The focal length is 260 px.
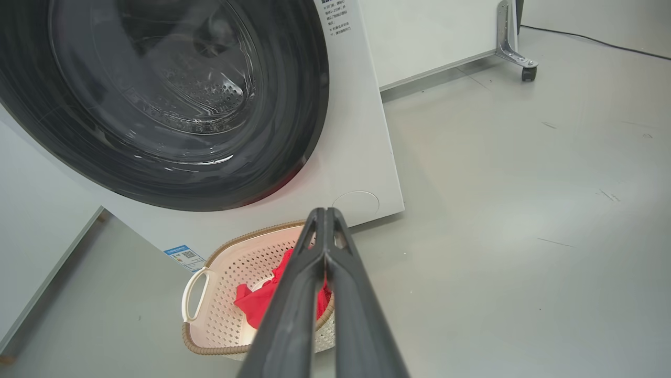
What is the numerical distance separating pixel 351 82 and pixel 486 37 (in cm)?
88.5

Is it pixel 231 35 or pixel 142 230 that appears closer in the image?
pixel 231 35

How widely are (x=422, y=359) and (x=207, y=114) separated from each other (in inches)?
22.59

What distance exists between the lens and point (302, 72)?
379 millimetres

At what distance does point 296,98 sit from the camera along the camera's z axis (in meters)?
0.405

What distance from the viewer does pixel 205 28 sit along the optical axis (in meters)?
0.373

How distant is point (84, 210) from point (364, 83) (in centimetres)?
145.2

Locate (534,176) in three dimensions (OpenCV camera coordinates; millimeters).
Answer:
(490, -83, 628)

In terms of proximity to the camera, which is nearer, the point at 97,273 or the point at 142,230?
the point at 142,230

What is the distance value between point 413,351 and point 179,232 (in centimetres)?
55.2

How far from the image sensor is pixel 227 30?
1.222 ft

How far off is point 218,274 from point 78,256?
1148 millimetres

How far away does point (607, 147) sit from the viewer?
61.1 centimetres

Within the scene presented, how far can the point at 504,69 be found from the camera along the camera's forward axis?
1.028 metres

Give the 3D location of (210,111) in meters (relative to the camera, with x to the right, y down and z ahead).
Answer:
(-0.225, -0.178, 0.464)

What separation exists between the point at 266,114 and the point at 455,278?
1.552 ft

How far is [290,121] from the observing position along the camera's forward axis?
1.411 feet

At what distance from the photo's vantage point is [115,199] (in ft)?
1.717

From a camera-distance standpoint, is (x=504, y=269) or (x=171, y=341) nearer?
(x=504, y=269)

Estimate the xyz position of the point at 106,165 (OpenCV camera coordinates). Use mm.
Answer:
(-414, -81, 455)

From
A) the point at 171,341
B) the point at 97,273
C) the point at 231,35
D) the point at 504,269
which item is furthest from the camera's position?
the point at 97,273

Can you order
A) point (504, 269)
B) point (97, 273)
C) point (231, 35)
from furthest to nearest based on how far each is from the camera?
point (97, 273), point (504, 269), point (231, 35)

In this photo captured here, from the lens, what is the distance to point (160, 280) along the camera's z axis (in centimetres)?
84.8
